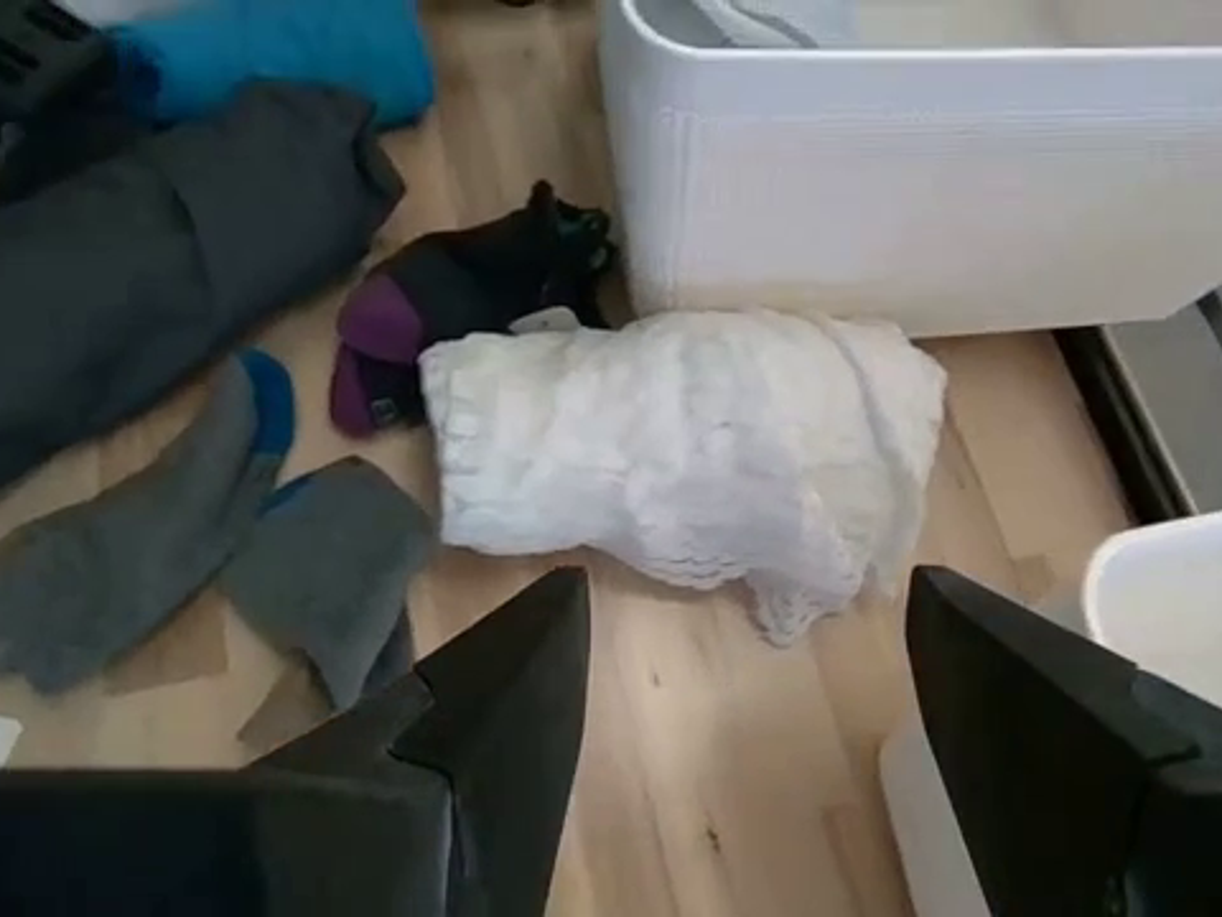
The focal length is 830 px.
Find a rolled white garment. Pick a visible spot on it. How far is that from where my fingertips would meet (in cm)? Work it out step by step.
Where the fingertips would meet: at (751, 605), depth ≈ 10.9 cm
Rolled white garment: at (683, 454), depth ≈ 34.7 cm
Ahead = object depth - fingertip depth = 34.7 - 10.9 = 23.8 cm
Right of the fingertips ≈ -0.5 cm
Down from the fingertips ≈ -2.2 cm
Total distance = √(ahead² + right² + down²) = √(23.8² + (-0.5)² + (-2.2)²) = 23.9 cm
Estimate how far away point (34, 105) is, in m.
0.33
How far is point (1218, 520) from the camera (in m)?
0.22
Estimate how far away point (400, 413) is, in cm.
40.1
